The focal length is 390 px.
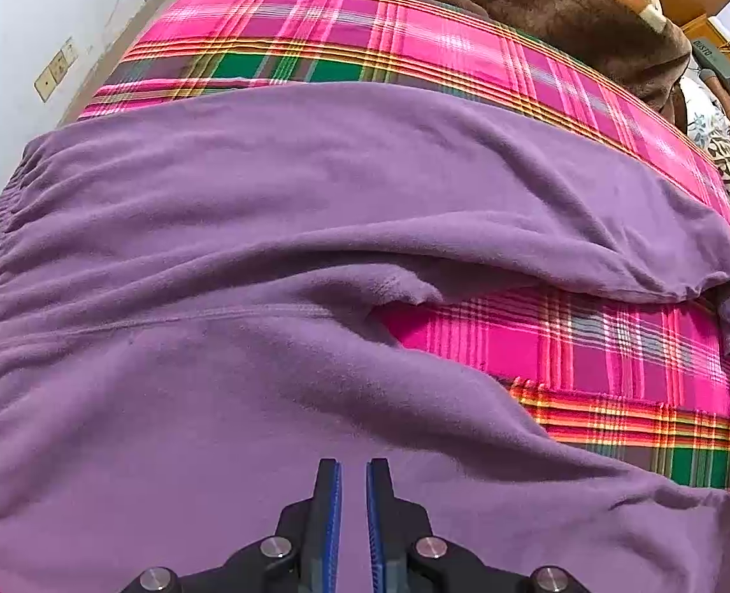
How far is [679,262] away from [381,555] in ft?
1.25

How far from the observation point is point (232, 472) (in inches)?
6.55

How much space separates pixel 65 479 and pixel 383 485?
0.18 metres

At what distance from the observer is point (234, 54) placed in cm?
27.8

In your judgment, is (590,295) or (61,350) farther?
(590,295)

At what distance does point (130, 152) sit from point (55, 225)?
6.9 cm

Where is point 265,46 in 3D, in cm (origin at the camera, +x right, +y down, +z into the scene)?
(-8.3, -22.4, 28.6)

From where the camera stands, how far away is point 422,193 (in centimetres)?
24.1

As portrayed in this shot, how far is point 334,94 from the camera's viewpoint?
0.26 meters

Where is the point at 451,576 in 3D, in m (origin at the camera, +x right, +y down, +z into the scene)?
(0.017, 0.052, 0.060)

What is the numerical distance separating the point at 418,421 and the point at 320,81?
0.26 m

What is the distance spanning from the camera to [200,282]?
0.18m

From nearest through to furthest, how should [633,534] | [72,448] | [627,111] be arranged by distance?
[72,448]
[633,534]
[627,111]

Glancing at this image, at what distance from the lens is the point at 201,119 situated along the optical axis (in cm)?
24.0

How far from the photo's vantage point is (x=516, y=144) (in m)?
0.27

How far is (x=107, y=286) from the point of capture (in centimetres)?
18.1

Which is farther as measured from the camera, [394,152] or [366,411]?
[394,152]

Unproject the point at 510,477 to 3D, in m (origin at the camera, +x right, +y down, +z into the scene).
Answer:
(0.081, 0.095, 0.185)

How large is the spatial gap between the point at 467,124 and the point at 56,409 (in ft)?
1.06

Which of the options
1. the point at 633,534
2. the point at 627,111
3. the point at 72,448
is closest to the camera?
the point at 72,448

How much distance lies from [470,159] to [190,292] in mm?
204

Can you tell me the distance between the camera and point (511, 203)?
0.828 ft

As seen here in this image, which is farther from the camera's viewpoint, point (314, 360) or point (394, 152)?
point (394, 152)
